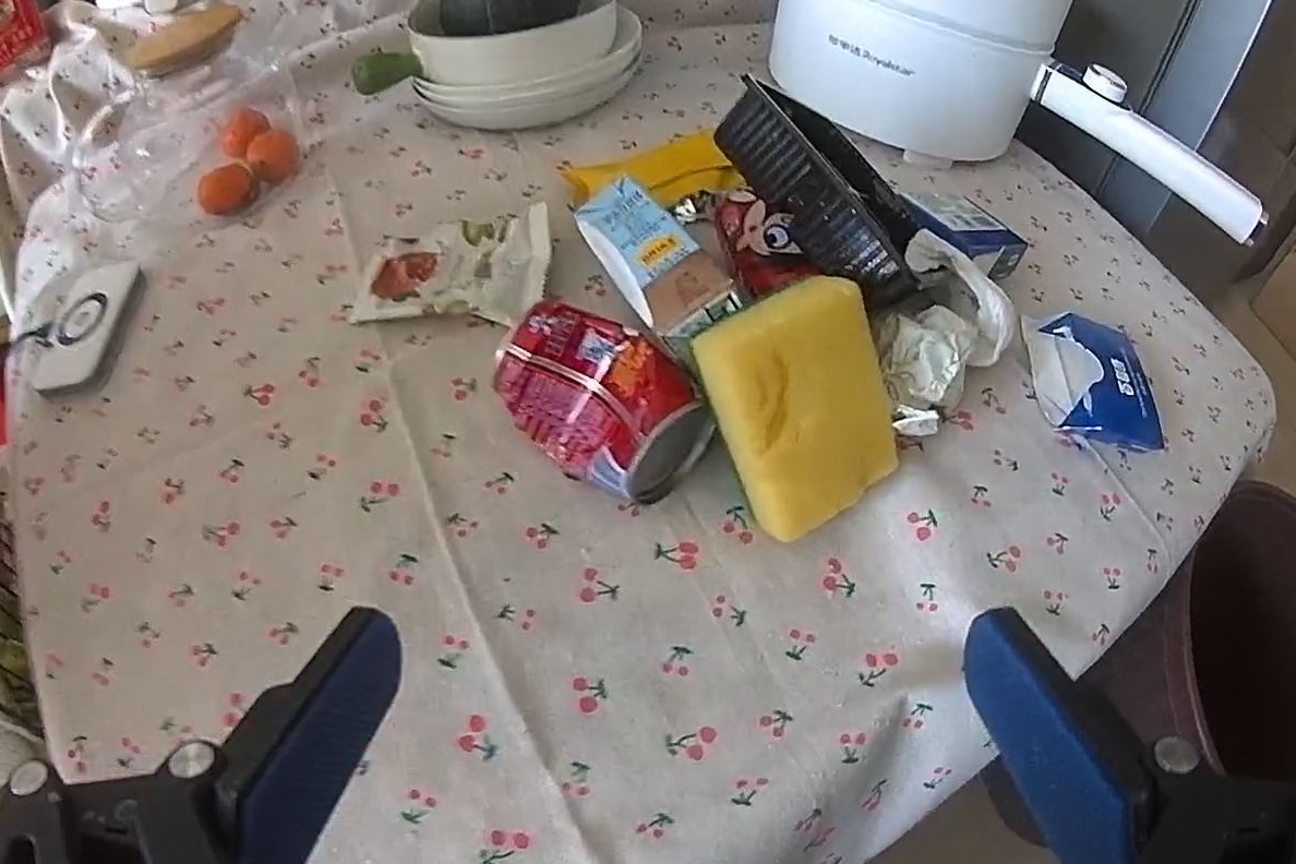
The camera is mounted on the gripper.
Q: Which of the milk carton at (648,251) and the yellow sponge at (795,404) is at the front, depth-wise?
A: the yellow sponge
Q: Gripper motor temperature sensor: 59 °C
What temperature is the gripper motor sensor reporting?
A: The gripper motor sensor reads 59 °C.
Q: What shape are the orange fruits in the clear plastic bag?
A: roundish
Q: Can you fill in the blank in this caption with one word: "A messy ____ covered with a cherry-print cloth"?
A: table
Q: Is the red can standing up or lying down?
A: lying on its side
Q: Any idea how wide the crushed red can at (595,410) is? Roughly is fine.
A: 89 millimeters
